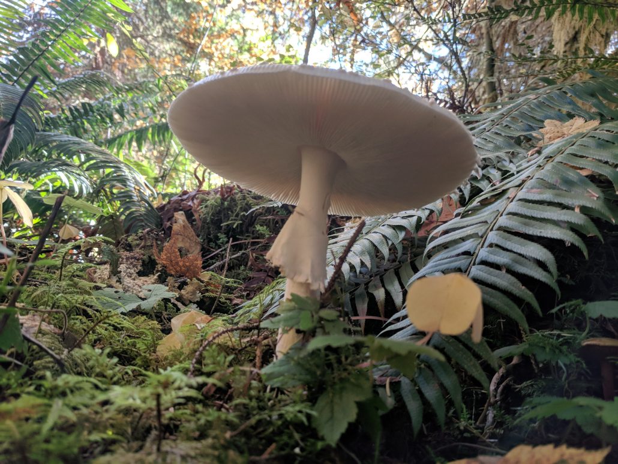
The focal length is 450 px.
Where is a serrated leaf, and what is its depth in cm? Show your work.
Pixel: (133, 299)
Edges: (101, 301), (177, 295)
Span in the image = sqrt((177 - 101)^2 + (301 - 295)^2) = 76 px
Actual span ≈ 5.7 cm
Depth = focal length * actual span / span in the image = 450 * 5.7 / 76 = 33.8 cm
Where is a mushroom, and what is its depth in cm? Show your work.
Pixel: (321, 150)
Edges: (170, 126), (470, 173)
Span in the image = sqrt((470 - 170)^2 + (173 - 126)^2) = 304 px
Actual span ≈ 16.9 cm
Depth = focal length * actual span / span in the image = 450 * 16.9 / 304 = 25.0 cm
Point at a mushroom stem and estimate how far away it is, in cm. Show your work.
Pixel: (307, 232)
Edges: (283, 352), (322, 148)
Span in the image = sqrt((322 - 283)^2 + (352 - 148)^2) = 208 px
Actual span ≈ 11.6 cm
Depth = focal length * actual span / span in the image = 450 * 11.6 / 208 = 25.1 cm
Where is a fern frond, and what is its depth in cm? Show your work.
Pixel: (528, 218)
Edges: (402, 325), (617, 138)
Span in the image = sqrt((617 - 402)^2 + (325 - 138)^2) = 285 px
Actual span ≈ 17.1 cm
Depth = focal length * actual span / span in the image = 450 * 17.1 / 285 = 27.0 cm
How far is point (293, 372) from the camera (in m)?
0.18
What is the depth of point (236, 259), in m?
0.49
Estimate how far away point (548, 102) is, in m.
0.38
